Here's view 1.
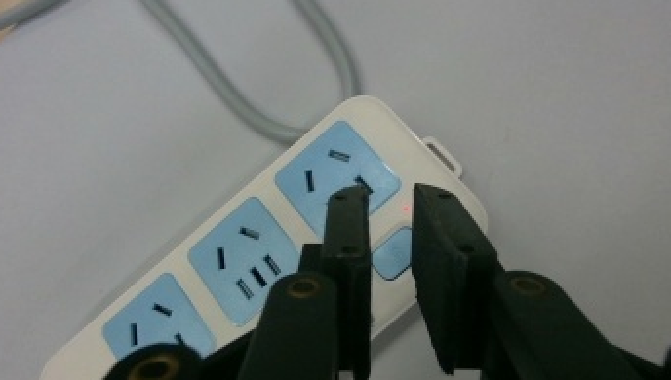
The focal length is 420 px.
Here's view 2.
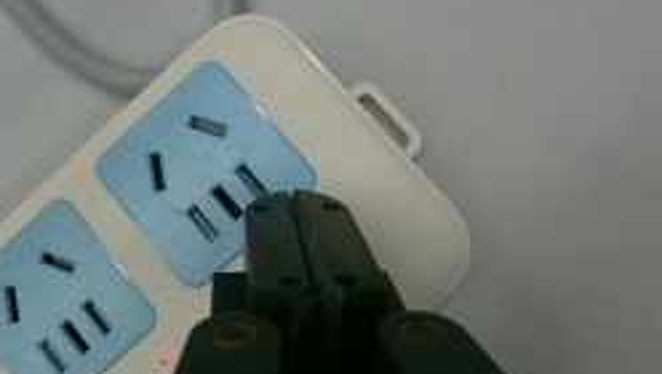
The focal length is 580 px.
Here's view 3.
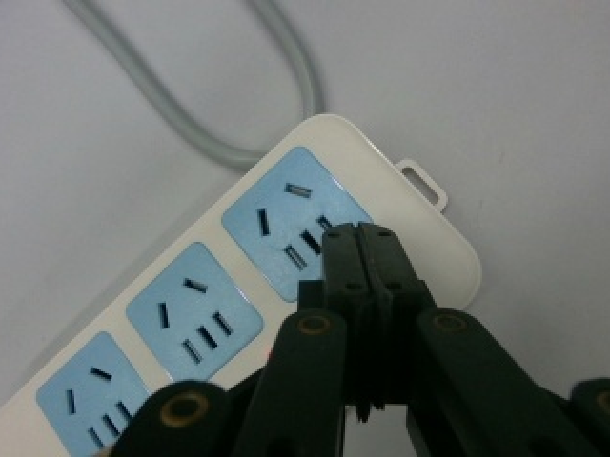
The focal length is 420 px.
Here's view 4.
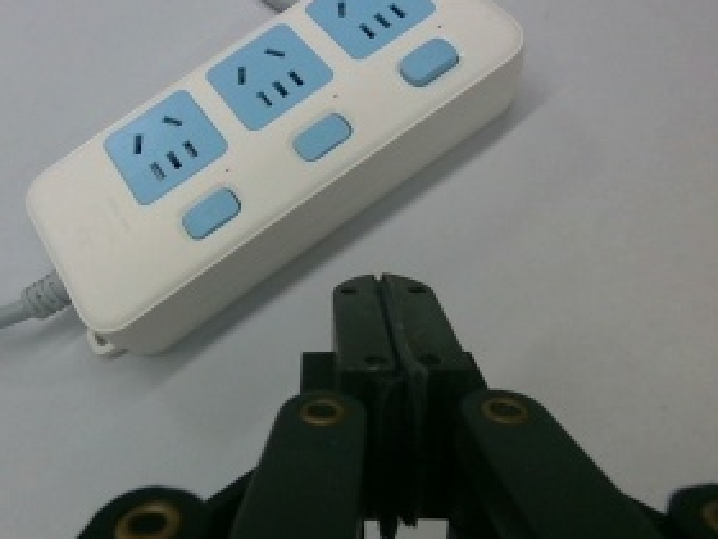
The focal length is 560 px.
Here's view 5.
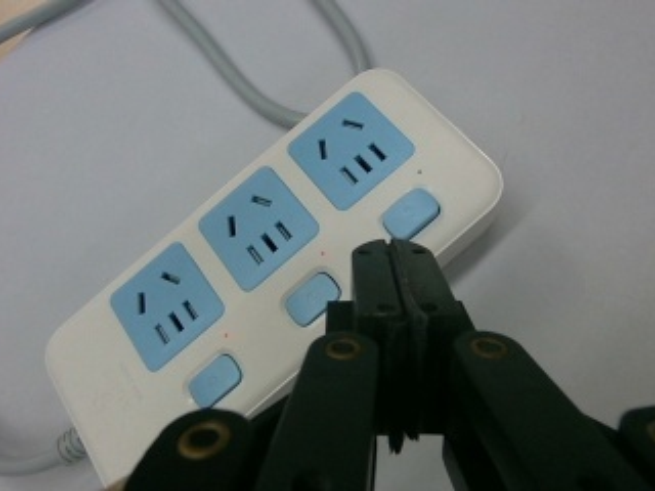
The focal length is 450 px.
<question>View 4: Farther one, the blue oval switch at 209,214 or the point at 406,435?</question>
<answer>The blue oval switch at 209,214.</answer>
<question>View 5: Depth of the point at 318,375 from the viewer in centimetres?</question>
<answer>Around 6.6 centimetres.</answer>
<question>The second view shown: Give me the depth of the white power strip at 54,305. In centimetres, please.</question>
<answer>Around 11.3 centimetres.</answer>
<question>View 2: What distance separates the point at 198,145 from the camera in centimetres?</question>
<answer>Around 11.4 centimetres.</answer>
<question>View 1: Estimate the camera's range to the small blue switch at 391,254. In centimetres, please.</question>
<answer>Around 14.0 centimetres.</answer>
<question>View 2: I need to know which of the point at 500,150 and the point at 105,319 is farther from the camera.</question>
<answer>The point at 500,150.</answer>
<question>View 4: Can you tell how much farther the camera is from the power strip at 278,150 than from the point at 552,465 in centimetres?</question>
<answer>Around 11.4 centimetres.</answer>
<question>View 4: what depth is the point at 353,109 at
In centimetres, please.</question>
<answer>Around 17.8 centimetres.</answer>
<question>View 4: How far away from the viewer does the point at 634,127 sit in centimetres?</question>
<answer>Around 19.8 centimetres.</answer>
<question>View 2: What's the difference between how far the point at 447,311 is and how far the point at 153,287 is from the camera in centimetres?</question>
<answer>Around 2.8 centimetres.</answer>
